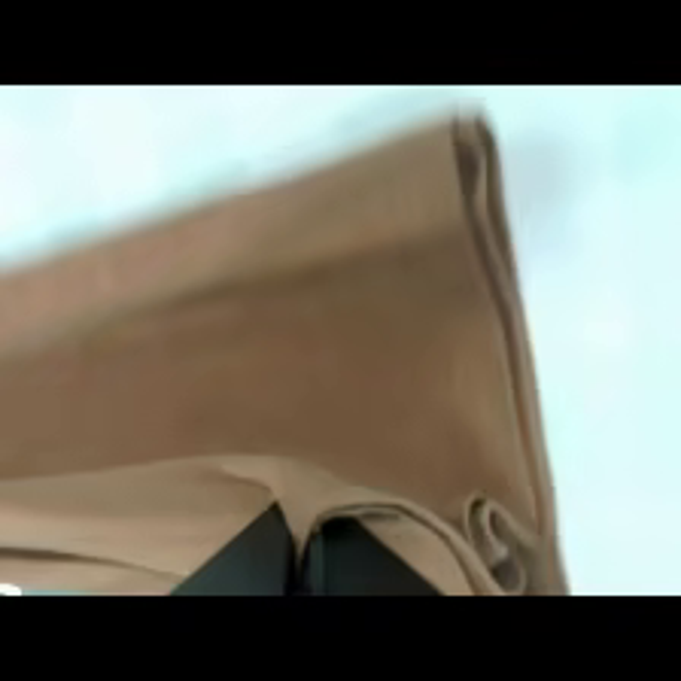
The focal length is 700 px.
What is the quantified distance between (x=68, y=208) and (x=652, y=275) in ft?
0.771

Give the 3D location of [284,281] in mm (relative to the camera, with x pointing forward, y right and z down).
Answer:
(248, -4, -35)

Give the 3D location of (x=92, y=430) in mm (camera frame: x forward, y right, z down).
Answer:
(296, -86, 22)

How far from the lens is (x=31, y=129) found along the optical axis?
1.001 feet

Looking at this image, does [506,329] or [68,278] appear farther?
[68,278]

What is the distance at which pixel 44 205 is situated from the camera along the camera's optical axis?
0.316 metres

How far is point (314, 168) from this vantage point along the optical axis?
235 mm

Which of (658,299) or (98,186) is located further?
(98,186)

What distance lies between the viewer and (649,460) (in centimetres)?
19.9

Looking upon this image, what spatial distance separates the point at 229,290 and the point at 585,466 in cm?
13.6

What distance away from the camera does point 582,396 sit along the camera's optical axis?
0.673 ft

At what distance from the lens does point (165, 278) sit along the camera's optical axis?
27.3cm

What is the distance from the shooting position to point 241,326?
26.0 cm

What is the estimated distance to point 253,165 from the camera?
0.248 meters

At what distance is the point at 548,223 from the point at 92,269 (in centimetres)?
18.5

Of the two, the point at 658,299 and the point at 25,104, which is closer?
the point at 658,299

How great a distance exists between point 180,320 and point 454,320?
0.108 metres

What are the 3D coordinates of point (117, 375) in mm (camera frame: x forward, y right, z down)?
(290, -74, -1)

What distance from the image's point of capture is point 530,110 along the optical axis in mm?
193

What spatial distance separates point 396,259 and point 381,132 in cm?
4.0

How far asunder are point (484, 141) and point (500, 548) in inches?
4.96
